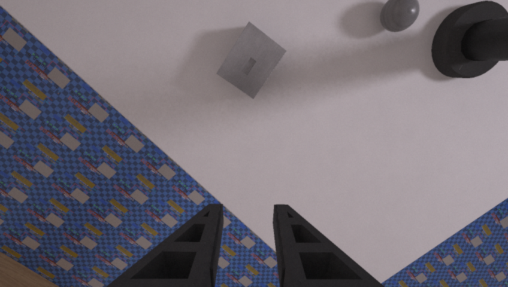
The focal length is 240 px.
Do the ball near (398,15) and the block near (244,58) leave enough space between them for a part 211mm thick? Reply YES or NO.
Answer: NO
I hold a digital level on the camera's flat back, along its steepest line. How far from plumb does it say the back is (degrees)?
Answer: approximately 71 degrees
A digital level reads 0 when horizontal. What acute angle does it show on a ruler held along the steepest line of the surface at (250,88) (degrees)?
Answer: approximately 0 degrees
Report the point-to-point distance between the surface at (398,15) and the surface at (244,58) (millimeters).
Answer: approximately 177mm
